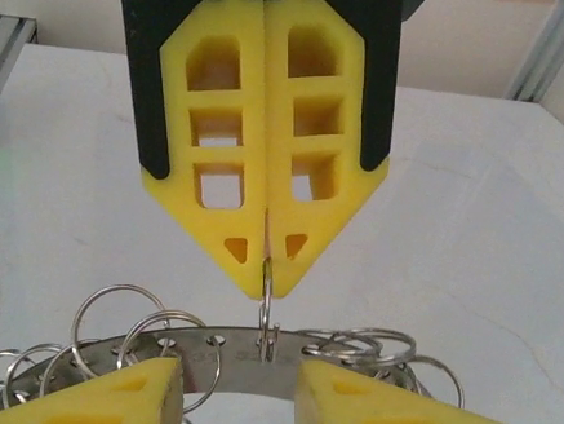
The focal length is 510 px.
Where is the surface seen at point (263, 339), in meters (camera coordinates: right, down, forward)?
(-0.004, 0.029, 0.115)

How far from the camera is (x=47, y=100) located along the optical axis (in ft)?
1.551

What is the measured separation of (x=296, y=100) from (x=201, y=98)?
0.72 inches

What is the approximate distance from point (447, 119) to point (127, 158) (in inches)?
16.02

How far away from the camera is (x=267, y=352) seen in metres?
0.116

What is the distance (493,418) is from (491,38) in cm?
60.0

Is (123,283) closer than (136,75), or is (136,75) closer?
(136,75)

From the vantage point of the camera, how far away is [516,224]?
0.498m

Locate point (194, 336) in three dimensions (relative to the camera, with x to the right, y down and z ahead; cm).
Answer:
(-2.0, 2.8, 11.5)

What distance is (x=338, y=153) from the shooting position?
0.104 meters

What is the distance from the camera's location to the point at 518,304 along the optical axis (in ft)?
1.342

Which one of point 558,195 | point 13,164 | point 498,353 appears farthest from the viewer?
point 558,195

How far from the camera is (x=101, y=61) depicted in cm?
56.0

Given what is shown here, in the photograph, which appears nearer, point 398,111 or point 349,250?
point 349,250

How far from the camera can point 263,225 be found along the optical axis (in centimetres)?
10.6

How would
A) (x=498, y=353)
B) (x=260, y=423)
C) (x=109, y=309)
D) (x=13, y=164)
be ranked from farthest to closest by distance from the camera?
(x=13, y=164) → (x=498, y=353) → (x=109, y=309) → (x=260, y=423)

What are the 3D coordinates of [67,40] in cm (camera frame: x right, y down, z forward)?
(-27.7, -22.1, 62.7)

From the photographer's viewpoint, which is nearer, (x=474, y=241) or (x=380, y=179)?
(x=380, y=179)

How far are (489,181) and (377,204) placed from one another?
6.17 inches

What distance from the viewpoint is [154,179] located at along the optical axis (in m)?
0.100

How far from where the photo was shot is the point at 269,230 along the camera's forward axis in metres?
0.106

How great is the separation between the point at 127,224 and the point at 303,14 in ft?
1.001

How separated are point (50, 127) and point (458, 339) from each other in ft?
1.240
